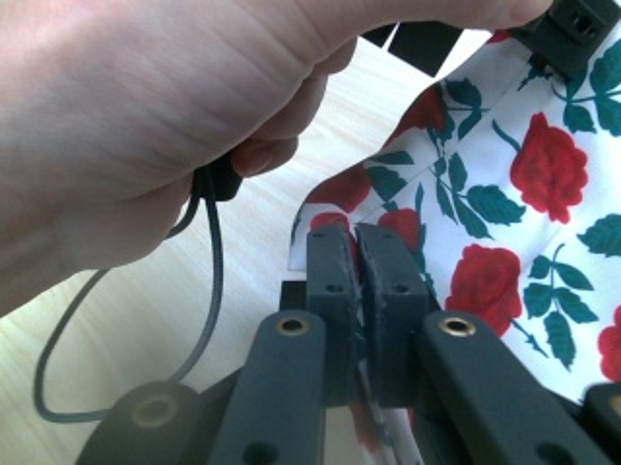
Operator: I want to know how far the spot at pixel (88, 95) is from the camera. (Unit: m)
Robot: roughly 0.065 m
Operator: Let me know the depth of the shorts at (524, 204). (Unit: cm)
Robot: roughly 16.1 cm
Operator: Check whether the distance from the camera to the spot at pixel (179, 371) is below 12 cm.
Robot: nope
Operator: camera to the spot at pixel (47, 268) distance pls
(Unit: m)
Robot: roughly 0.089 m
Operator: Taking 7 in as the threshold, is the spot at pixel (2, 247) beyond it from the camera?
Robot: nope
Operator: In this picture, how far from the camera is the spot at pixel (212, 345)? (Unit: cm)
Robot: roughly 18.9 cm
